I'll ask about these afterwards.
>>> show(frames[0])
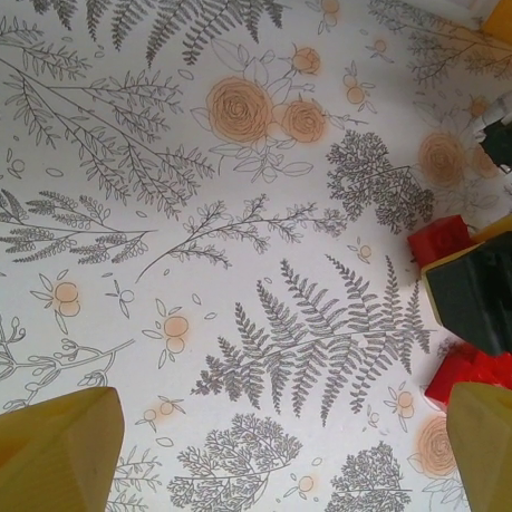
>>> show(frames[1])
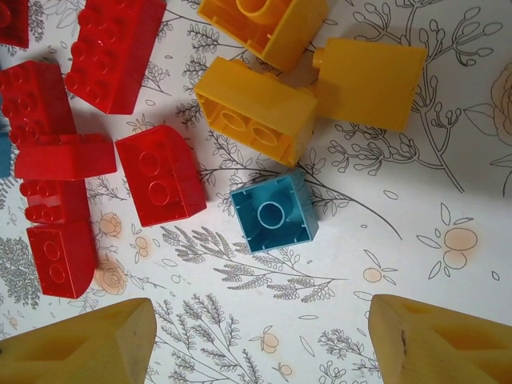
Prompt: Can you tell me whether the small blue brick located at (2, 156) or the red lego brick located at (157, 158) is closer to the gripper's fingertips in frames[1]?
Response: the red lego brick

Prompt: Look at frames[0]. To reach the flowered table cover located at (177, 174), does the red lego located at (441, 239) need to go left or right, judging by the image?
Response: left

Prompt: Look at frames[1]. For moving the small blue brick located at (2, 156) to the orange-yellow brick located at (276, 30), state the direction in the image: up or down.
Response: up

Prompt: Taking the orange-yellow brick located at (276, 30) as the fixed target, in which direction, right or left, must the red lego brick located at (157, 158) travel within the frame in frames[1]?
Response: right

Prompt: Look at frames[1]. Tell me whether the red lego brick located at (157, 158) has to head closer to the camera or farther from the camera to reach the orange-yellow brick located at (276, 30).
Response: closer

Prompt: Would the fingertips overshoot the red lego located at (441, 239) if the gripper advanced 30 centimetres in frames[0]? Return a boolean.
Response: true

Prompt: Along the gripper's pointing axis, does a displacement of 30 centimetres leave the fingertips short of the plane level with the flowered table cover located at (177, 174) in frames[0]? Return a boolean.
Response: false

